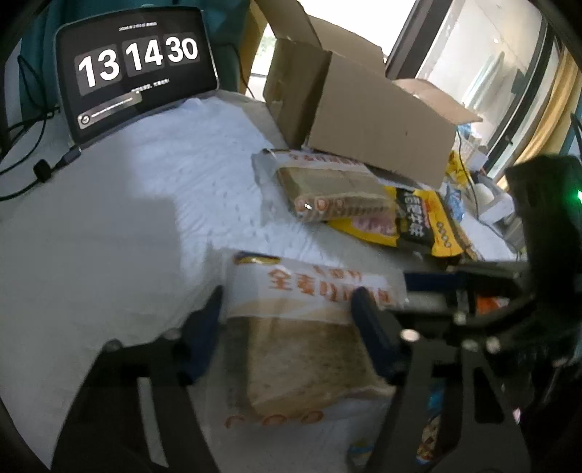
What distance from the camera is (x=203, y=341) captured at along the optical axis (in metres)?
0.076

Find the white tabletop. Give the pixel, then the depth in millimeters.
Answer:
(120, 226), 122 millimeters

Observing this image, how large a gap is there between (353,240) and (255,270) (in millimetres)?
115

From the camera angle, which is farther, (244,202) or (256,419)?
(244,202)

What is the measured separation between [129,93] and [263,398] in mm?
323

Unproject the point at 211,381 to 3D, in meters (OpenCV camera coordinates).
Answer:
(-0.039, 0.073, 0.089)

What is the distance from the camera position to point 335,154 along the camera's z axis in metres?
0.225

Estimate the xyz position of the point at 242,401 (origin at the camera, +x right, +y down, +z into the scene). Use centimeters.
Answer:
(-2.1, 7.4, 7.8)

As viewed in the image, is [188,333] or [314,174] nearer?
[188,333]

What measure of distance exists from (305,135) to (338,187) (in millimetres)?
97

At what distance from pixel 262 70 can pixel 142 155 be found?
1.823 meters

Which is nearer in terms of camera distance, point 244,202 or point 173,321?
point 173,321

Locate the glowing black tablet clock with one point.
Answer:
(134, 69)

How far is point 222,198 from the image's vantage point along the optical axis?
6.75 inches

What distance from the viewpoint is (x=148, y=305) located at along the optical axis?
0.101m

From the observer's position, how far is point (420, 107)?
0.716 ft

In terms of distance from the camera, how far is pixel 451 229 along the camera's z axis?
7.94 inches

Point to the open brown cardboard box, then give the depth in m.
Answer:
(378, 120), 0.213 m

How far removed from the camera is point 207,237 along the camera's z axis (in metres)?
0.144

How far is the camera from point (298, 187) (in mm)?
175
